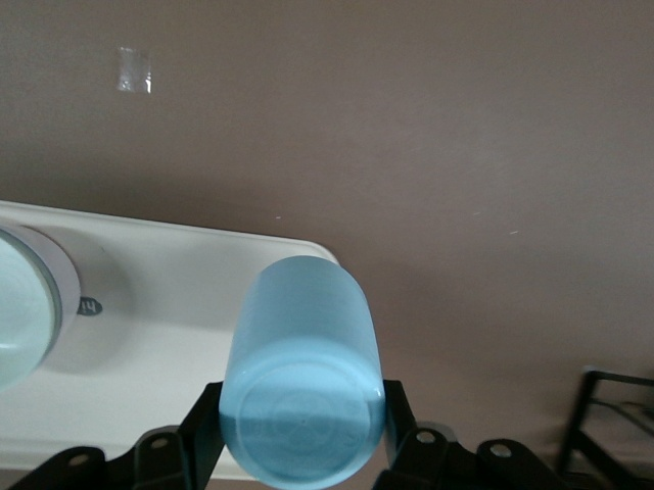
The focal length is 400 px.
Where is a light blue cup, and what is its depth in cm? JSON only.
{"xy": [302, 395], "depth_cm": 12.4}
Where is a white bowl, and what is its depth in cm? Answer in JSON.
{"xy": [39, 281], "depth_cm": 24.9}
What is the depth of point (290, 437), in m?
0.127
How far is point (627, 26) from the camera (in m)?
0.310
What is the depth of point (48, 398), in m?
0.323
